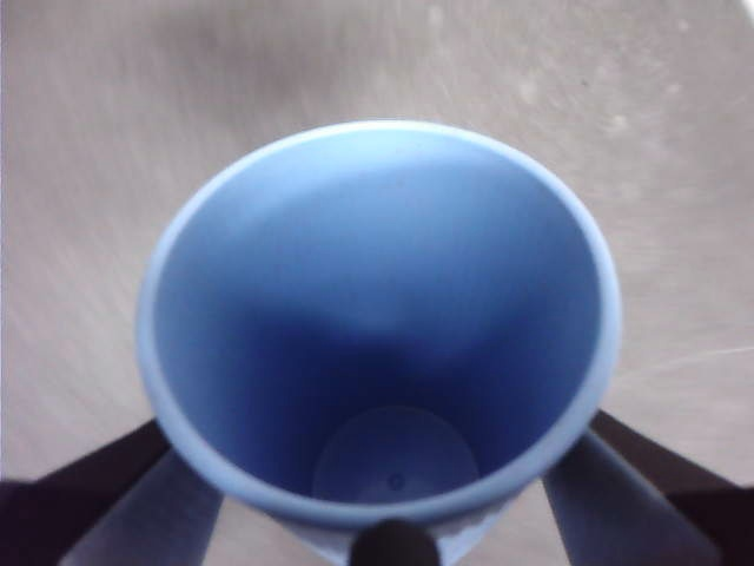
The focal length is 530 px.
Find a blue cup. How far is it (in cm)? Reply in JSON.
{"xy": [378, 329], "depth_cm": 14.2}
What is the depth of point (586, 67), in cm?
37.1
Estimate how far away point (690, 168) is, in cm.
41.2
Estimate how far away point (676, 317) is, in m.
0.367
